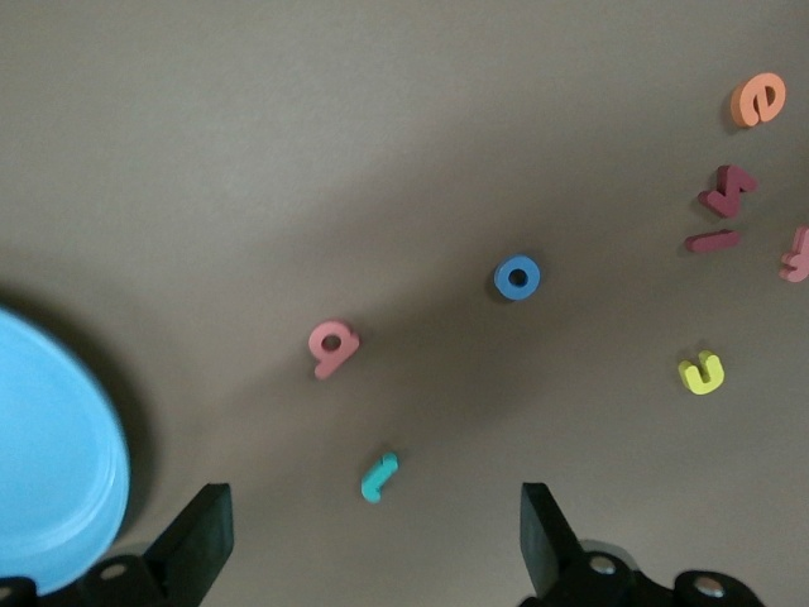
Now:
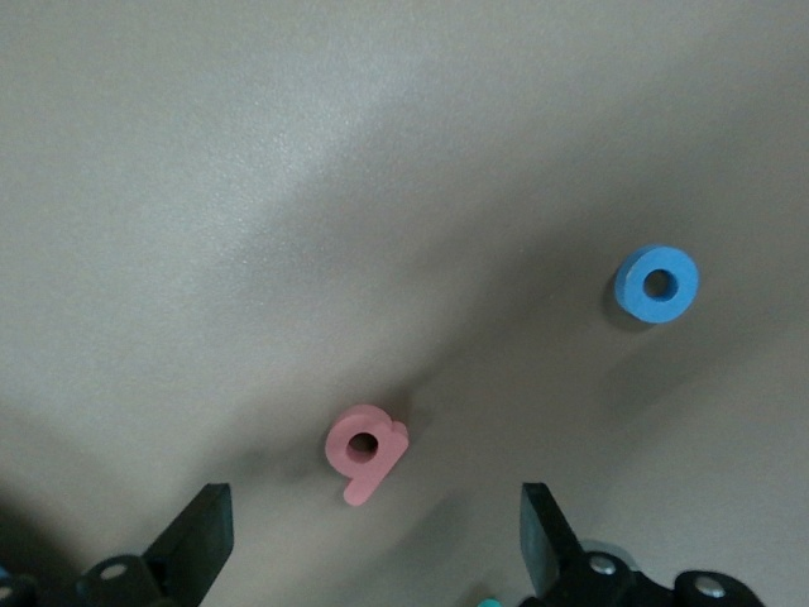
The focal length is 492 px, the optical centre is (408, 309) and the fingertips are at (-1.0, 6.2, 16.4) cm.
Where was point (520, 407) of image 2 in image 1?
[430, 337]
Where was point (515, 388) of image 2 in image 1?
[429, 325]
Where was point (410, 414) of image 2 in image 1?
[362, 328]
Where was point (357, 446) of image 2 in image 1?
[328, 342]
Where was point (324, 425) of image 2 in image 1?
[310, 327]
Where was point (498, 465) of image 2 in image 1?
[416, 372]
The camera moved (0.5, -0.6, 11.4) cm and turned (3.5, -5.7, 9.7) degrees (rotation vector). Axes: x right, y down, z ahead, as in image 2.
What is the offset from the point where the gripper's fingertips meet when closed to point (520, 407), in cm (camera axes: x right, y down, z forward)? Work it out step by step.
In image 1: (430, 337)
Lens distortion: small
Corrected for the turn = (430, 337) rotated by (-3.5, 5.7, -9.7) degrees = (487, 359)
Shift in y = 359 - 407 = -48 px
Pixels from centre = 359 - 309 = 50 px
Depth = (focal length × move down - pixels from centre × move ahead) / shift = (492 × (-0.6) - 50 × 11.4) / (-48) = (-295.2 - 570) / (-48) = -865.2 / (-48) = 18.0 cm
Right of the camera = (x - centre x) × depth / focal length = (520 - 408) × 18.0 / 492 = 4.1 cm
Down from the camera = (y - centre y) × depth / focal length = (407 - 309) × 18.0 / 492 = 3.6 cm
From the fingertips = (right, down, depth) - fingertips = (4.1, 3.6, 18.0) - (-1.0, 6.2, 16.4) = (5.1, -2.6, 1.6) cm
Between the fingers? no
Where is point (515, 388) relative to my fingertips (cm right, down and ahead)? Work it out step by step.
In image 1: (429, 325)
Lens distortion: small
Corrected for the turn = (429, 325) rotated by (-3.5, 5.7, -9.7) degrees = (483, 347)
Shift in y = 347 - 388 = -41 px
Pixels from centre = 347 - 309 = 38 px
Depth = (focal length × move down - pixels from centre × move ahead) / shift = (492 × (-0.6) - 38 × 11.4) / (-41) = (-295.2 - 433.2) / (-41) = -728.4 / (-41) = 17.8 cm
Right of the camera = (x - centre x) × depth / focal length = (515 - 408) × 17.8 / 492 = 3.9 cm
Down from the camera = (y - centre y) × depth / focal length = (388 - 309) × 17.8 / 492 = 2.9 cm
From the fingertips = (right, down, depth) - fingertips = (3.9, 2.9, 17.8) - (-1.0, 6.2, 16.4) = (4.9, -3.3, 1.4) cm
Between the fingers? no
